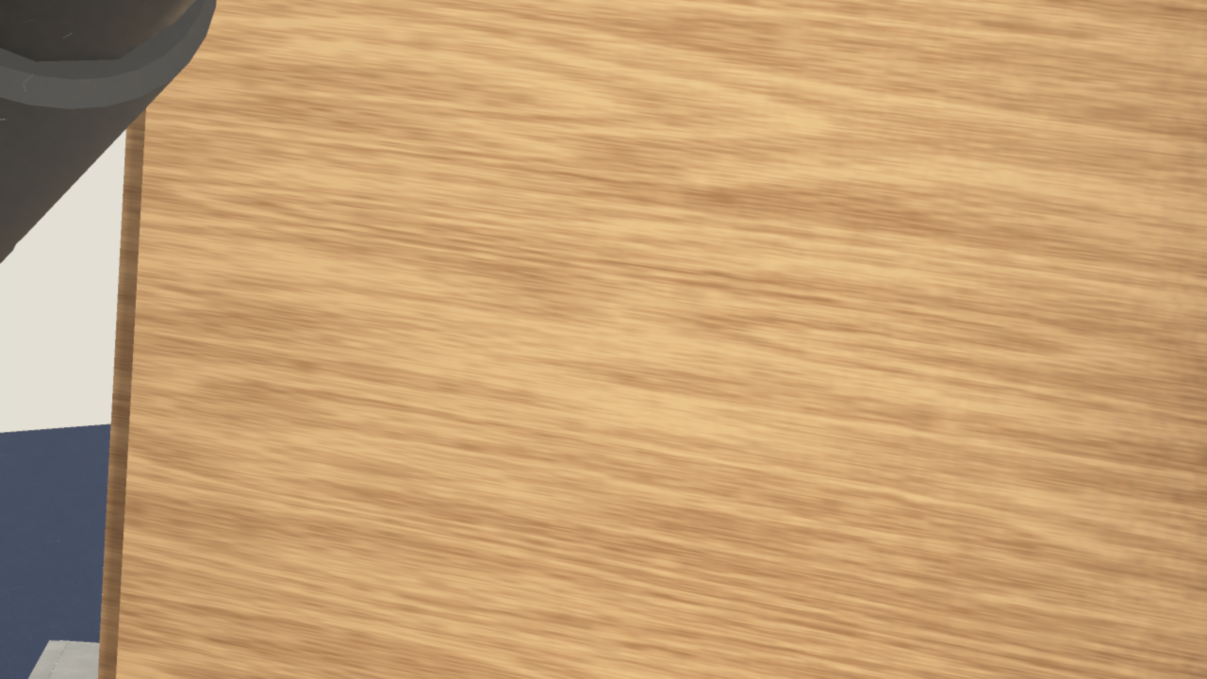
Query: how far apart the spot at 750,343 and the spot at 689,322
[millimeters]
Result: 13 mm
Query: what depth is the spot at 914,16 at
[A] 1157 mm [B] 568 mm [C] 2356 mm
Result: B
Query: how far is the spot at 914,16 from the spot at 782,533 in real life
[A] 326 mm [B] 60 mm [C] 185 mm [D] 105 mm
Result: D
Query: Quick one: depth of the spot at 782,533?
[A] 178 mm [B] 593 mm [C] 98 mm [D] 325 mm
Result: B
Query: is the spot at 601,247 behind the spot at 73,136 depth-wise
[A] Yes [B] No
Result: A
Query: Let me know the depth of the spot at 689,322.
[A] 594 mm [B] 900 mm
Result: A
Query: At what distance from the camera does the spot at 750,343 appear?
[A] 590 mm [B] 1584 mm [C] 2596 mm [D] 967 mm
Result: A
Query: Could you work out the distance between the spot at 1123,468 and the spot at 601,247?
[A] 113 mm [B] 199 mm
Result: A
